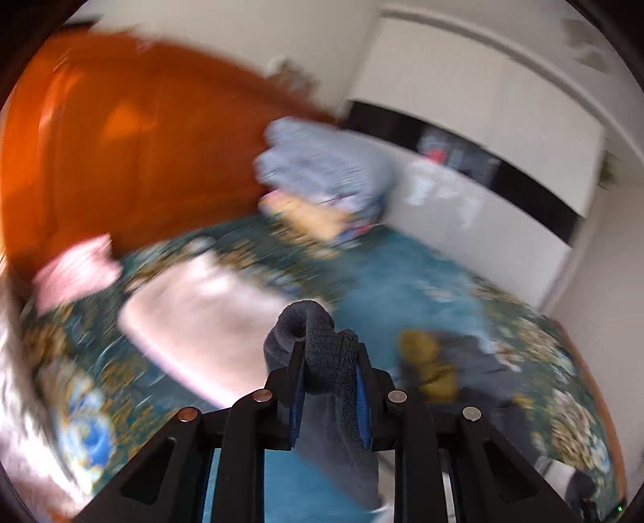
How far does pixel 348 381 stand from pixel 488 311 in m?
1.13

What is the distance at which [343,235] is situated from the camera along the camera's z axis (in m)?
0.99

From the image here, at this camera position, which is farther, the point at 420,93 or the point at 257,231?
the point at 420,93

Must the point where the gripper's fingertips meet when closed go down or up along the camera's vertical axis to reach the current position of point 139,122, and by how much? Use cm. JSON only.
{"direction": "up", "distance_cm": 41.8}

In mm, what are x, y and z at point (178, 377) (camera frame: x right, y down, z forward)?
(-233, 154, 334)

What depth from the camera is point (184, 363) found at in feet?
0.97

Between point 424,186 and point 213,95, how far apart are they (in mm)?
1508

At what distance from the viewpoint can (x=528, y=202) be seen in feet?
4.27

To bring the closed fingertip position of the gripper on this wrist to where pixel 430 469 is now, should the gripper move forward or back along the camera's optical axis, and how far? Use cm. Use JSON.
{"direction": "back", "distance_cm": 8.1}

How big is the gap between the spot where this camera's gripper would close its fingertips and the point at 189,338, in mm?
269

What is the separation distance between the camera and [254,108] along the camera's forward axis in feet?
2.26

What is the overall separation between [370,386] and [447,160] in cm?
186.5

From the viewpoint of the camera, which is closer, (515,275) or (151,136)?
(151,136)

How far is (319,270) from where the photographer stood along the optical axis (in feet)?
2.63

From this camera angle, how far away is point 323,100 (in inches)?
47.31

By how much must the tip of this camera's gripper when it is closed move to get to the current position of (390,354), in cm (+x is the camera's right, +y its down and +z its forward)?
(15.9, 13.4, 43.1)

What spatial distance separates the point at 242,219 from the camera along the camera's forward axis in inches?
37.03

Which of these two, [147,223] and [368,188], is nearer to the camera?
[147,223]

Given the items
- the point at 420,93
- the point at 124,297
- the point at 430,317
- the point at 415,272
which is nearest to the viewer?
the point at 124,297

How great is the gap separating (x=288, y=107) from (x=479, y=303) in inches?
47.79

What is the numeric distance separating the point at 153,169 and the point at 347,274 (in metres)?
0.68

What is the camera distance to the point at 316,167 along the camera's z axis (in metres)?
0.83

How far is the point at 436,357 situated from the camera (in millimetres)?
481

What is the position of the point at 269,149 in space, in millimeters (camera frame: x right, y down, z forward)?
(-209, -518, 861)

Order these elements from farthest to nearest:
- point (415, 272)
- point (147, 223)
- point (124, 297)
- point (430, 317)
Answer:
point (415, 272) → point (430, 317) → point (147, 223) → point (124, 297)

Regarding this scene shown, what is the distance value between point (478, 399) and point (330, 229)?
0.78m

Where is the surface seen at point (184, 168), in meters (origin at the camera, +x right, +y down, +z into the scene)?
(-0.395, -0.325, 0.576)
